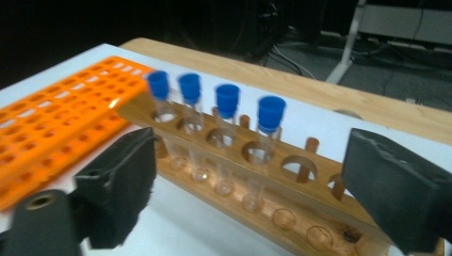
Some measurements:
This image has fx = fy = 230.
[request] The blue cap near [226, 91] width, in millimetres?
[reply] 14 millimetres.
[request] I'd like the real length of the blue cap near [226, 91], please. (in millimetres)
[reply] 22 millimetres.
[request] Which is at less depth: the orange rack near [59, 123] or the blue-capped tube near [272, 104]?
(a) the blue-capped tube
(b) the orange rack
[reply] a
